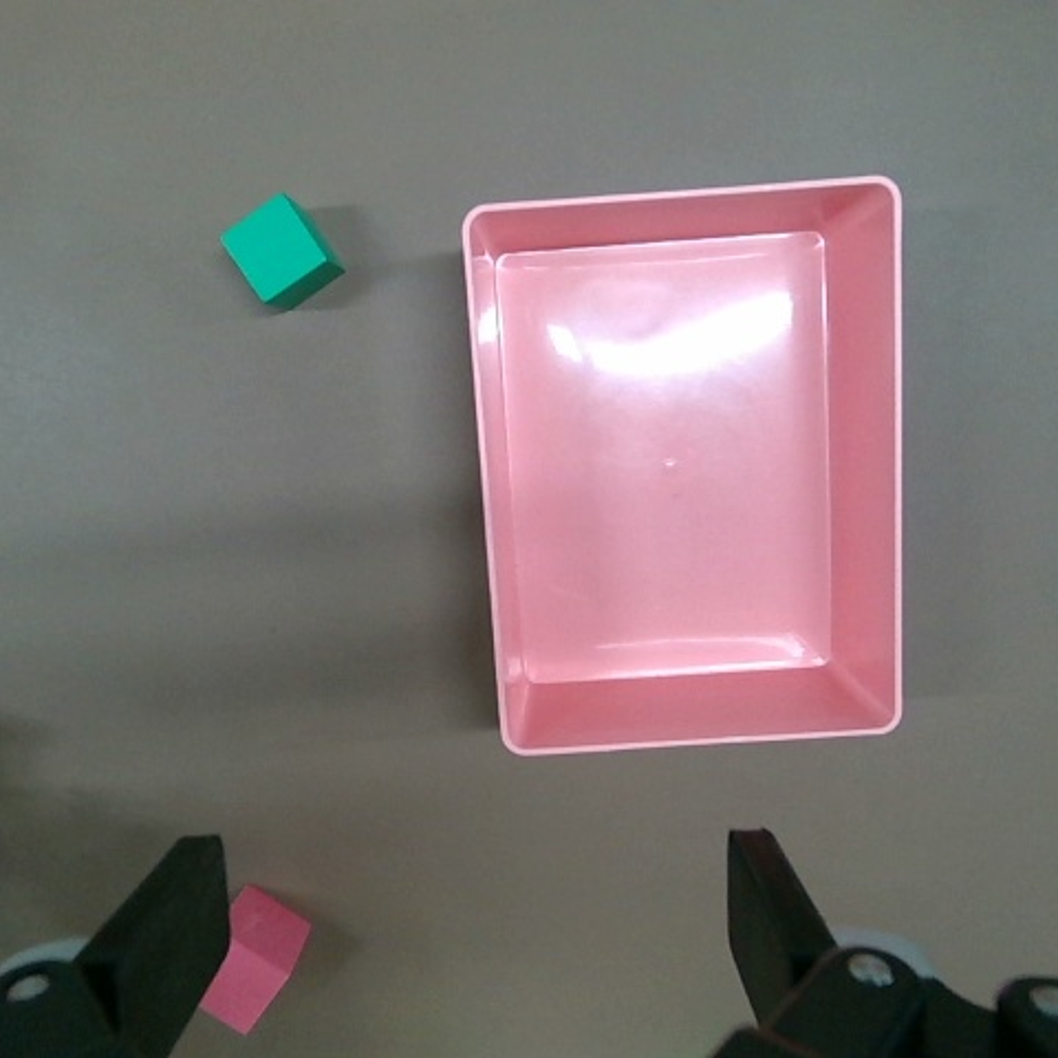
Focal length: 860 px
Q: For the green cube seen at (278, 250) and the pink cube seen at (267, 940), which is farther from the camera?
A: I'd go with the pink cube.
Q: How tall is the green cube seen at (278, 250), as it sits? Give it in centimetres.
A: It stands 5.1cm high.
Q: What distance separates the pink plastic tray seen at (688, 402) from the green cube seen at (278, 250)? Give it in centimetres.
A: I get 28.0cm.
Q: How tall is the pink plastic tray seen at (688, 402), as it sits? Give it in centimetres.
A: I'd say 8.2cm.
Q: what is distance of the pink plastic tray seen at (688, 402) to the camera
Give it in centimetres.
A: Approximately 57.8cm.
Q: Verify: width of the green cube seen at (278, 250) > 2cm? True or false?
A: true
